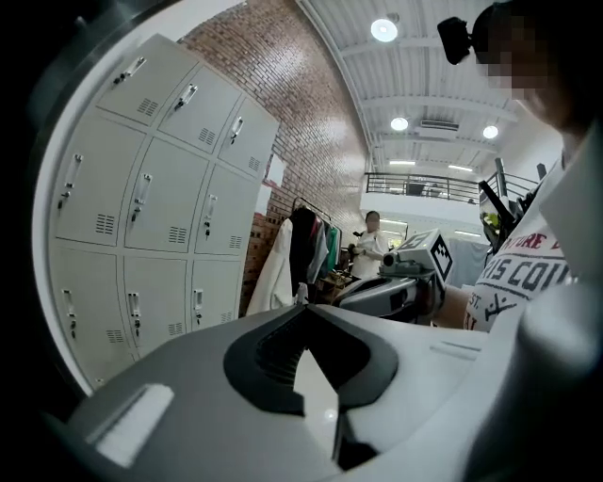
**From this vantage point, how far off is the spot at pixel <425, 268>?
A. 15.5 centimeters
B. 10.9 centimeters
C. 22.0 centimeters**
A.

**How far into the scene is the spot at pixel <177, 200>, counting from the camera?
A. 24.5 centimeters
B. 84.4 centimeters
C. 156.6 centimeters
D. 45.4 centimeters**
D.

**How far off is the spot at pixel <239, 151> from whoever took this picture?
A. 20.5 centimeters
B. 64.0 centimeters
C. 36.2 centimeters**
B.

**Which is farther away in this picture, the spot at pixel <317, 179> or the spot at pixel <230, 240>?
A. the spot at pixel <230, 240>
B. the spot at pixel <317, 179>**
B.

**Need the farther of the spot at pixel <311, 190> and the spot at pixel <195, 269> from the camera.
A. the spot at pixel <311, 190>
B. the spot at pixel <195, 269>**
A.

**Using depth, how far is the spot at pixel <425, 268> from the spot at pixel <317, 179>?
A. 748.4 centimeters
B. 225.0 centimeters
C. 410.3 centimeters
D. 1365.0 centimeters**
B.

